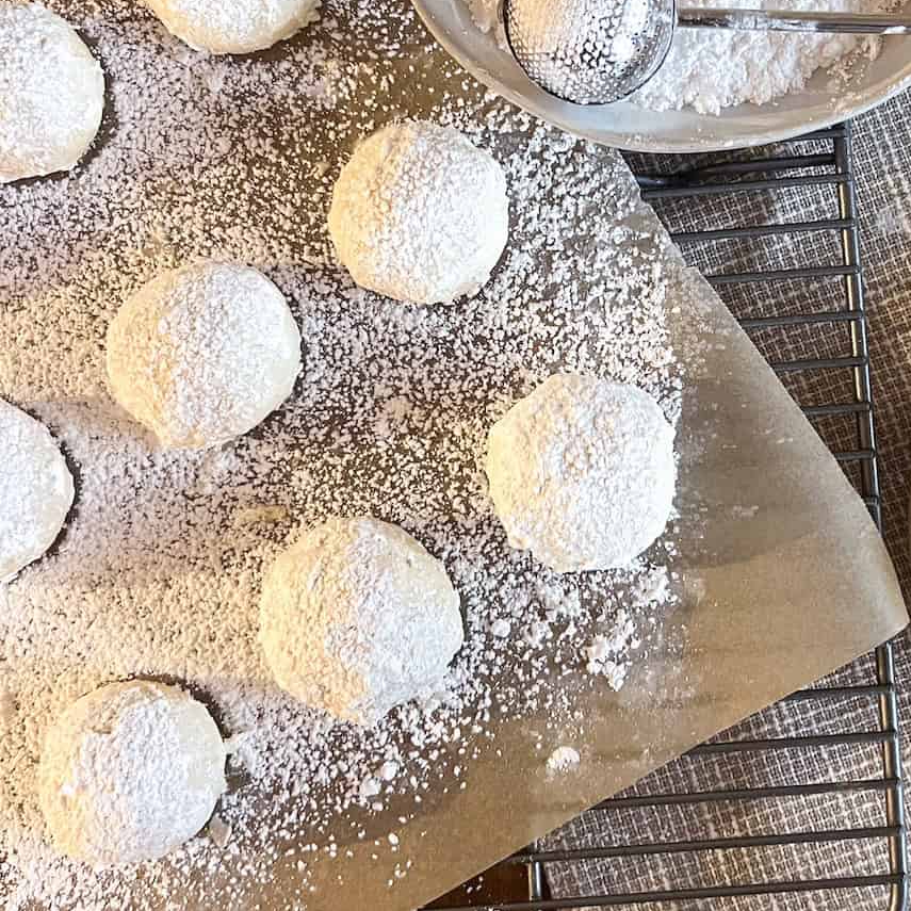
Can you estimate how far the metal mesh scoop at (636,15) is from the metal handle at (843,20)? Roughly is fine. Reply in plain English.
My estimate is 4 centimetres.

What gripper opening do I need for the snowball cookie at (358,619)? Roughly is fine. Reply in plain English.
Just about 4 centimetres.

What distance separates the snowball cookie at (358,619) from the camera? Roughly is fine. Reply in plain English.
Maybe 39 centimetres.

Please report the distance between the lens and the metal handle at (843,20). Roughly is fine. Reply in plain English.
Looks like 38 centimetres.

